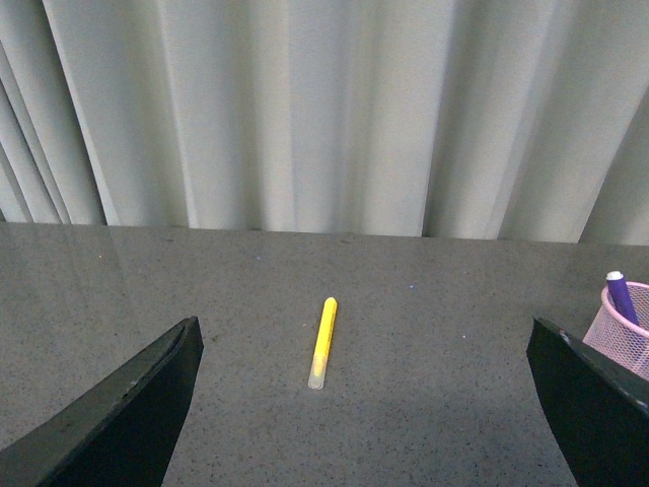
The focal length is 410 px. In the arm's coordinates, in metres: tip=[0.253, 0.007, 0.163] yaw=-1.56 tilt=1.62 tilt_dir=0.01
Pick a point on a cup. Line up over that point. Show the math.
Cup: at (626, 341)
Where the gripper would land: below the picture
Offset right in the picture ≈ 0.282 m
Offset up in the picture ≈ 0.215 m
Picture right, in the arm's axes = (cos(yaw), sin(yaw)) = (cos(-1.56), sin(-1.56)) = (0.011, -1.000)
Picture up, in the arm's axes = (-sin(yaw), cos(yaw)) = (1.000, 0.011)
Move = offset right × picture right + offset up × picture up = 0.282 × (0.011, -1.000) + 0.215 × (1.000, 0.011) = (0.218, -0.280) m
New position = tip + move = (0.253, 0.007) + (0.218, -0.280) = (0.471, -0.273) m
Length of the move = √(0.218² + (-0.280)²) = 0.355 m
Already lined up (within 0.02 m)? 0.355 ≥ 0.02, so no
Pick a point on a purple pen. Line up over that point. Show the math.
Purple pen: at (620, 296)
Where the gripper would land: below the picture
Offset right in the picture ≈ 0.290 m
Offset up in the picture ≈ 0.250 m
Picture right, in the arm's axes = (cos(yaw), sin(yaw)) = (cos(-1.56), sin(-1.56)) = (0.011, -1.000)
Picture up, in the arm's axes = (-sin(yaw), cos(yaw)) = (1.000, 0.011)
Move = offset right × picture right + offset up × picture up = 0.290 × (0.011, -1.000) + 0.250 × (1.000, 0.011) = (0.253, -0.287) m
New position = tip + move = (0.253, 0.007) + (0.253, -0.287) = (0.506, -0.280) m
Length of the move = √(0.253² + (-0.287)²) = 0.383 m
Already lined up (within 0.02 m)? 0.383 ≥ 0.02, so no
